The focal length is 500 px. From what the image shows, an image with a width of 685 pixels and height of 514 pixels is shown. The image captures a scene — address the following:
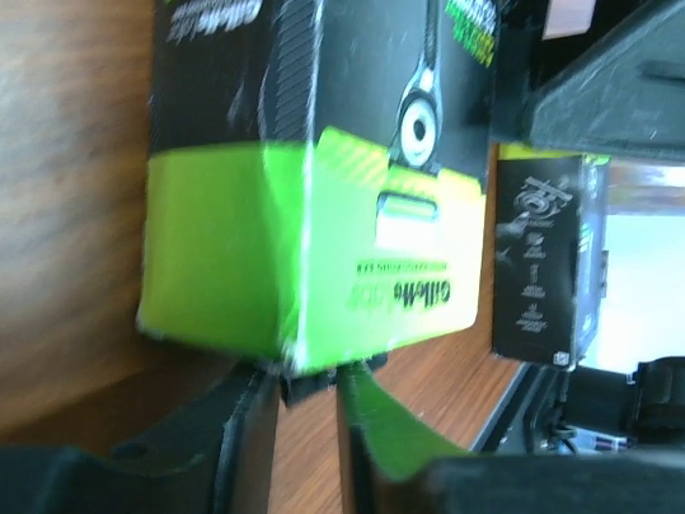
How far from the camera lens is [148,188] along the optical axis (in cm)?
12.3

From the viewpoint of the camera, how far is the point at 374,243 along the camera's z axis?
0.391 feet

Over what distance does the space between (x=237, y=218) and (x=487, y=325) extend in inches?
10.79

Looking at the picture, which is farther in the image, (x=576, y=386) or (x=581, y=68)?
(x=576, y=386)

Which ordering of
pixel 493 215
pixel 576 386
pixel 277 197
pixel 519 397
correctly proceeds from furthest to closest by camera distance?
pixel 576 386, pixel 519 397, pixel 493 215, pixel 277 197

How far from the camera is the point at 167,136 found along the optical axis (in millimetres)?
114

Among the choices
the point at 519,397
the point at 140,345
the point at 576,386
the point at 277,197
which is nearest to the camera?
the point at 277,197

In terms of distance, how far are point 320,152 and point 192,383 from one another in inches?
3.16

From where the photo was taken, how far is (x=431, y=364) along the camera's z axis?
274 millimetres

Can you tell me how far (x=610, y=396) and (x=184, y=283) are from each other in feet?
1.558

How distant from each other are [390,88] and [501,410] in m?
0.345

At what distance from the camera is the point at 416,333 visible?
0.460ft

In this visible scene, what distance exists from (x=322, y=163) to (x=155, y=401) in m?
0.080

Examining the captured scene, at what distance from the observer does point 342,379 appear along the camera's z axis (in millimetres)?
112

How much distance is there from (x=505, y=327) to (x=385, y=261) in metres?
0.248

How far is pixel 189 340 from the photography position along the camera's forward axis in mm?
113

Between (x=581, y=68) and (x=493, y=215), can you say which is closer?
(x=581, y=68)

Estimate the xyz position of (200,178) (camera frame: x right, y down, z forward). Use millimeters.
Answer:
(-31, -17, 108)

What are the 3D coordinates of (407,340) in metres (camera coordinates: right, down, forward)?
(0.018, 0.023, 0.136)

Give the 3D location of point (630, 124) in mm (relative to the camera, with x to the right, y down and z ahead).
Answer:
(79, -36, 136)

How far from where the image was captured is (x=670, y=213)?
522mm

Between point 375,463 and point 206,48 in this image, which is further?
point 206,48

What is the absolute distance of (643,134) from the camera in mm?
139
